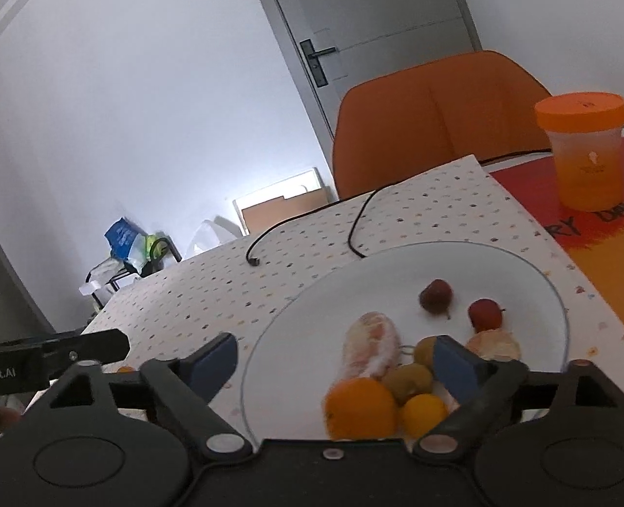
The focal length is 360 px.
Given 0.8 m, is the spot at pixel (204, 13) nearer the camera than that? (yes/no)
No.

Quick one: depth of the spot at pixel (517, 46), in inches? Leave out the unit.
40.4

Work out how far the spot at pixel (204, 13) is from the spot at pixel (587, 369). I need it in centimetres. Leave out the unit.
188.5

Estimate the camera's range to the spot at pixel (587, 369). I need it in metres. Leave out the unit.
0.070

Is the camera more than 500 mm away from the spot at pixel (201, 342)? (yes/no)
No.

